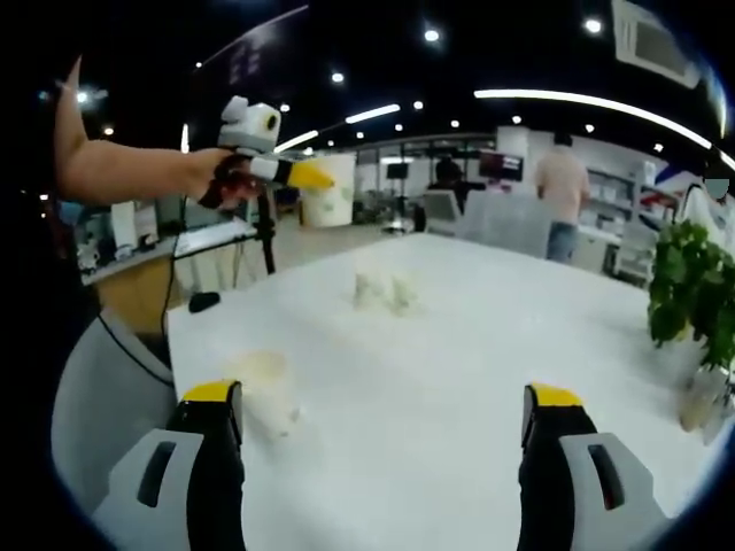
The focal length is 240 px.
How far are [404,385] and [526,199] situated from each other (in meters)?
1.01

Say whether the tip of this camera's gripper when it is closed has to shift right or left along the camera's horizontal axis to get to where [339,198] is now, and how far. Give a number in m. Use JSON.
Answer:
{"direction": "left", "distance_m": 0.057}

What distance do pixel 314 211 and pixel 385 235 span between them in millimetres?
4764

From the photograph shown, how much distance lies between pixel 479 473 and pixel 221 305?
2.068 ft

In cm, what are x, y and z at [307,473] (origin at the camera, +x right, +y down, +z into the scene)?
(-7.5, 20.3, 18.6)

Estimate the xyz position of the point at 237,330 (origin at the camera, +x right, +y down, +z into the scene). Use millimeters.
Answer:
(-292, 105, 434)

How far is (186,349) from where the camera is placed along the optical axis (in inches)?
13.82

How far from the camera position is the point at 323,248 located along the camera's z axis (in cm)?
416.6

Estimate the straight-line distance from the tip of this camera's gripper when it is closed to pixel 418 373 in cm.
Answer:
23.3

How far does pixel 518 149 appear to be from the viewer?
3.89m

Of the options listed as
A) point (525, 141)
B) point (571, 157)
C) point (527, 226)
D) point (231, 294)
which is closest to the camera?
point (231, 294)

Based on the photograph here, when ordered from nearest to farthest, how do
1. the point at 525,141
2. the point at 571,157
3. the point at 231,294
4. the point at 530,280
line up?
the point at 231,294
the point at 530,280
the point at 571,157
the point at 525,141

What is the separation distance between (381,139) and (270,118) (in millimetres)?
6186

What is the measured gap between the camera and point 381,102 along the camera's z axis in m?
3.82

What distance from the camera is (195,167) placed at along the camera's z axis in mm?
230

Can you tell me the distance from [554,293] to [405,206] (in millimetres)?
5449

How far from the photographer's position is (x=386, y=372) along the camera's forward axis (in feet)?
1.13

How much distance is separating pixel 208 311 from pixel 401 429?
20.56 inches

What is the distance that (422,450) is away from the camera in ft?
0.71

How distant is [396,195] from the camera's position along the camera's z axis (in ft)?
18.99

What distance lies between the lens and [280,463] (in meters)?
0.19

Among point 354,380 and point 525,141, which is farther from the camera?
point 525,141

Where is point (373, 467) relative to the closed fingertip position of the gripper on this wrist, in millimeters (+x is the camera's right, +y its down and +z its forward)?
(-16, 142, 71)

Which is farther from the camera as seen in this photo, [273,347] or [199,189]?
[273,347]

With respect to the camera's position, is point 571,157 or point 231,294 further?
point 571,157

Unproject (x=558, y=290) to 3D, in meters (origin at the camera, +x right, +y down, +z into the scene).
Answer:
(0.545, 0.036, 0.591)

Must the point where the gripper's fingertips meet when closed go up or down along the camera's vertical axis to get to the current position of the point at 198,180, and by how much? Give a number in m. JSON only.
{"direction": "up", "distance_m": 0.188}
